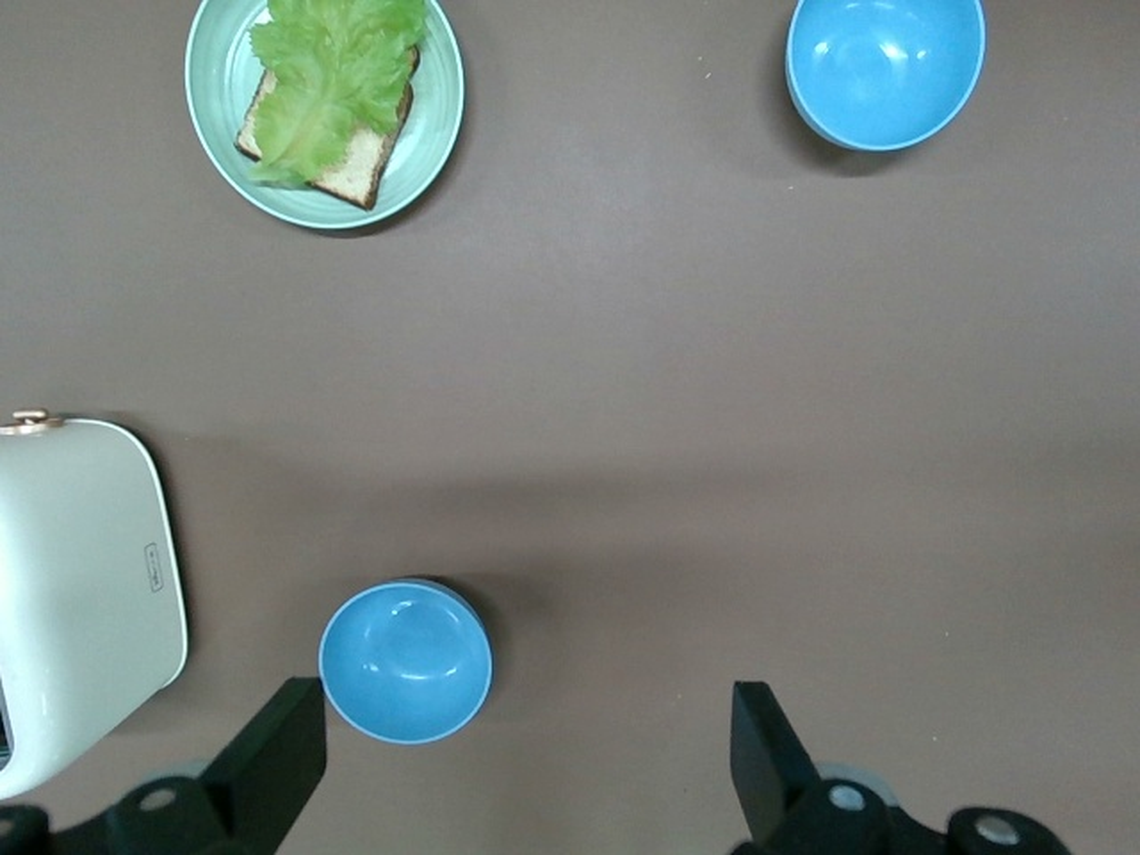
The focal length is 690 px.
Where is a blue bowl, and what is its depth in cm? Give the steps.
Position in the image: (880, 70)
Edge pixels: (788, 75), (978, 75)
Apparent size = 978 - 788 = 190 px
Actual size ≈ 12.9 cm
Distance from the camera = focal length * actual size / apparent size = 690 * 12.9 / 190 = 46.8 cm
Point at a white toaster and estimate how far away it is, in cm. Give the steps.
Position in the image: (93, 613)
Edge pixels: (93, 421), (93, 743)
Apparent size = 743 - 421 = 322 px
Actual size ≈ 23.5 cm
Distance from the camera = focal length * actual size / apparent size = 690 * 23.5 / 322 = 50.4 cm
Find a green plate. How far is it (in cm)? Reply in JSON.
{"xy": [223, 70], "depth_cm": 50.0}
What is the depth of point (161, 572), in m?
0.547
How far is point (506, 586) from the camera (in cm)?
58.8
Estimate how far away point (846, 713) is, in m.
0.610
